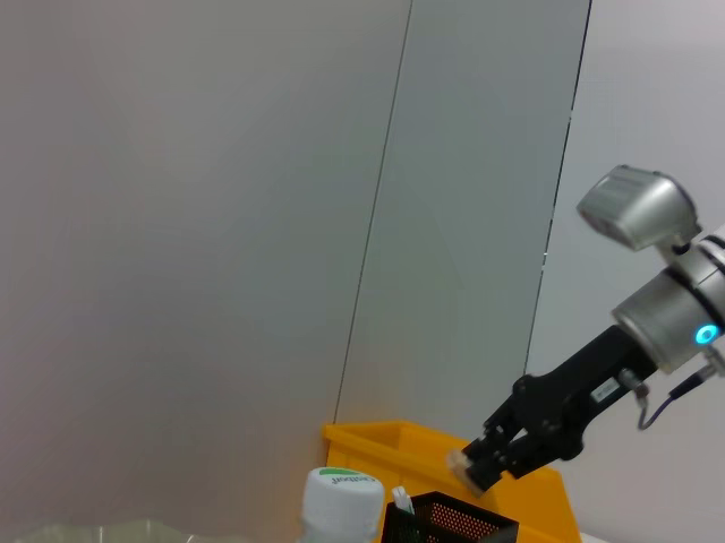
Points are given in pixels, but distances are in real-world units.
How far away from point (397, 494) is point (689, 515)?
552 mm

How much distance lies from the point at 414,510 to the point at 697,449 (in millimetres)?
515

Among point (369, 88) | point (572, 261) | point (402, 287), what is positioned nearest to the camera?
point (369, 88)

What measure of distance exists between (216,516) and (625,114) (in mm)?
762

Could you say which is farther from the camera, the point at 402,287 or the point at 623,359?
the point at 402,287

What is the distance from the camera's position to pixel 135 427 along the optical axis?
516 mm

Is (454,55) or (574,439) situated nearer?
(574,439)

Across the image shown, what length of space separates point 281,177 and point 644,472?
2.082 ft

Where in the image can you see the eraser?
(459,462)

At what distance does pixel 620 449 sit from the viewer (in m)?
0.92

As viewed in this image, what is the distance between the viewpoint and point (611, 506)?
919 mm

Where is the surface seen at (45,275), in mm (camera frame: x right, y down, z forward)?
(-200, 1, 450)

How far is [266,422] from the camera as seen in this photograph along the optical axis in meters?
0.62

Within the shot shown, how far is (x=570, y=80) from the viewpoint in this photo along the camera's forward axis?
99.4cm

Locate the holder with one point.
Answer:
(448, 524)

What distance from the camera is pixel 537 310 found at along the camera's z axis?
1.01 m

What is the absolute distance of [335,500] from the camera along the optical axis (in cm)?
26.3

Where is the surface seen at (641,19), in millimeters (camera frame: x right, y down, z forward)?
(403, -358, 979)

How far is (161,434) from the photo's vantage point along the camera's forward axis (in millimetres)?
534
